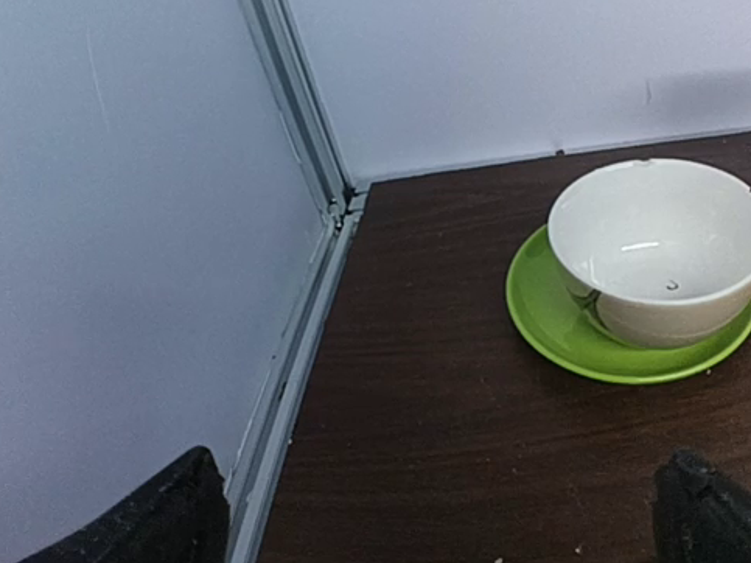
### Starting at the middle of the photo, does the path to the green saucer at <554, 324> head away from or towards the left border?
A: towards
B: away from
B

### To set a cup down as far from the white bowl at <661, 238> as possible, which side of the image should it go on, left or right?
A: left
B: right
A

